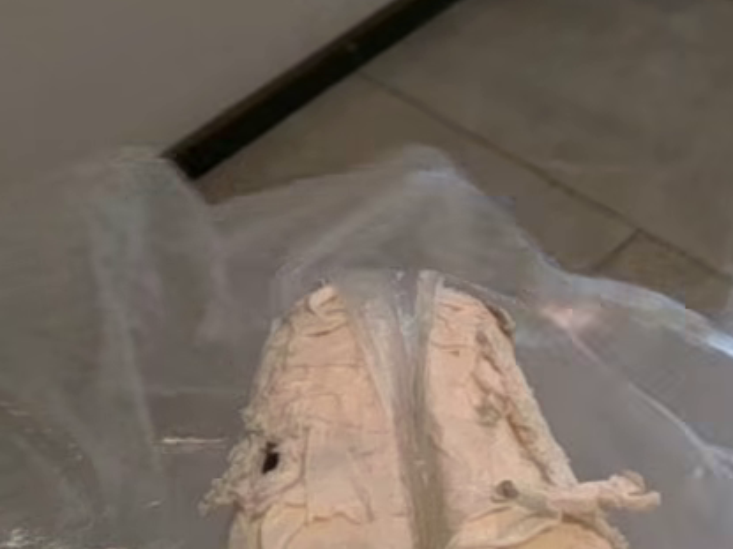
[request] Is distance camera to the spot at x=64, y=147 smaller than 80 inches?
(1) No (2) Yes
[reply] 2
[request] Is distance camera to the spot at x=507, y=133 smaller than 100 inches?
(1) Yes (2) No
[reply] 1
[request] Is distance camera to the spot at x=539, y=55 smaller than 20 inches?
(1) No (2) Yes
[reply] 1
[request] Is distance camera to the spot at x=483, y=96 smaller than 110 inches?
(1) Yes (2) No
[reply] 1
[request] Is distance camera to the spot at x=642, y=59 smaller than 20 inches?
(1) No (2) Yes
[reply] 1
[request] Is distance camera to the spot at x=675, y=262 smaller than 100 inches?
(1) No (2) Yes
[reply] 2
